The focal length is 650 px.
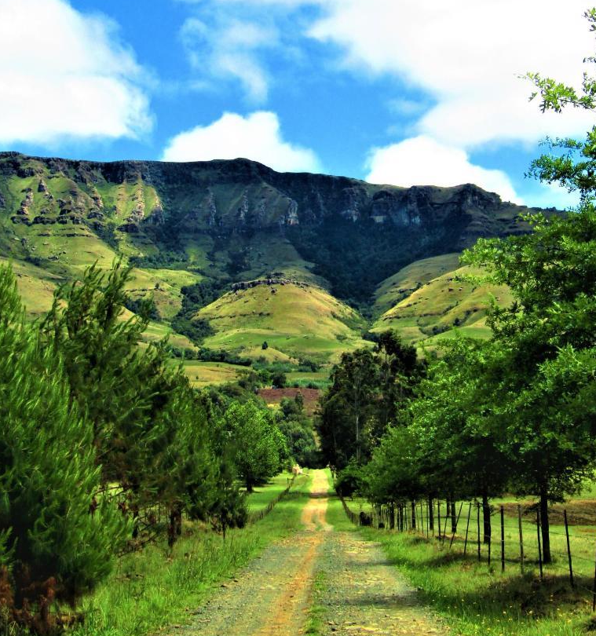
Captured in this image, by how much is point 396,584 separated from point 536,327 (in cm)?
1247

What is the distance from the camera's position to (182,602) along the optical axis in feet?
60.9

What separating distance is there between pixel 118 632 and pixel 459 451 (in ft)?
43.2

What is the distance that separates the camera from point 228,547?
33351 mm

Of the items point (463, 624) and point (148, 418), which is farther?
point (148, 418)

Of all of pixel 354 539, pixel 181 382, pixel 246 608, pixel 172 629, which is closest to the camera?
pixel 172 629

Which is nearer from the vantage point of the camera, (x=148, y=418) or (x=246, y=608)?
(x=246, y=608)

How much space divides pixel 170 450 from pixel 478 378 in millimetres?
18098

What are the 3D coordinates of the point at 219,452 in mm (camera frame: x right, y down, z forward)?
(-6726, 11547, 55845)

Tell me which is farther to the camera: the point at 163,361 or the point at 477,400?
the point at 163,361

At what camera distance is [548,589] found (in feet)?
57.0

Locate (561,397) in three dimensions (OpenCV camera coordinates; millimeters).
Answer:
(5474, 1656, 13463)

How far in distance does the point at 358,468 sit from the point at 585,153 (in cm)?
6719

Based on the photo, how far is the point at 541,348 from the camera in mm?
15130

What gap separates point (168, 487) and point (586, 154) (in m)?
21.7

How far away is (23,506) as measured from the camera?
1285 centimetres

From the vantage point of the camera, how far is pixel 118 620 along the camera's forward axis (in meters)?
15.0

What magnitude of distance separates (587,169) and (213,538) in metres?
30.5

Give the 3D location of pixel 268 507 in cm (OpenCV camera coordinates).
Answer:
(-340, 2220, 7623)

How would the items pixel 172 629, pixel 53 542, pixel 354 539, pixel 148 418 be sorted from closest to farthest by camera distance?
1. pixel 53 542
2. pixel 172 629
3. pixel 148 418
4. pixel 354 539

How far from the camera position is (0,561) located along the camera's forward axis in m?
12.4

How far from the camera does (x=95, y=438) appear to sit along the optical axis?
2074cm

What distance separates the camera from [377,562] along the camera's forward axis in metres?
31.2
